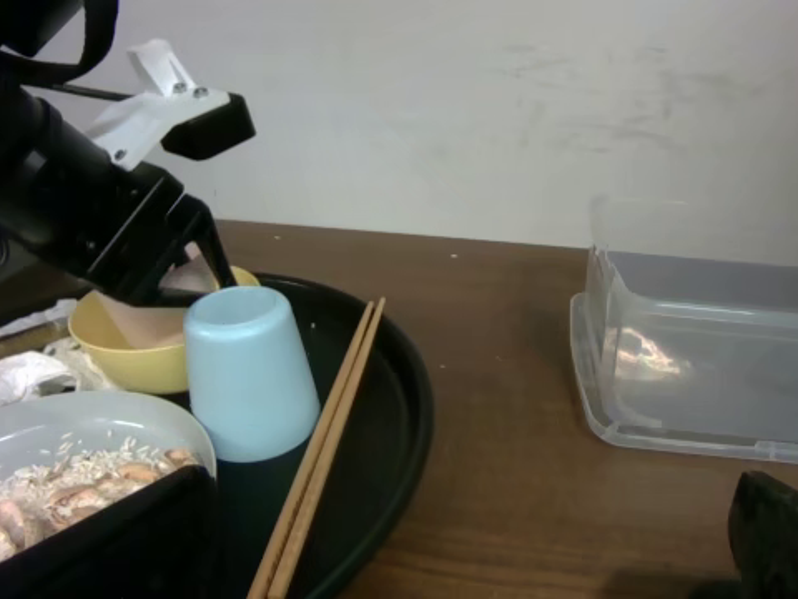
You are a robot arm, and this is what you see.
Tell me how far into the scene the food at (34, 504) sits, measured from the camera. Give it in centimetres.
Somewhere near 27.0 cm.
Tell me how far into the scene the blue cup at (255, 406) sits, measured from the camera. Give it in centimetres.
Somewhere near 30.4 cm.
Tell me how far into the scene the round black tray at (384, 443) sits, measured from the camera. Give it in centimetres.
Somewhere near 33.6 cm.
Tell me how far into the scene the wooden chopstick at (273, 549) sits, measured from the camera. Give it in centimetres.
Somewhere near 25.8 cm.
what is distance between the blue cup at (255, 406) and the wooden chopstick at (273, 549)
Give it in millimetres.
They're about 80 mm apart.
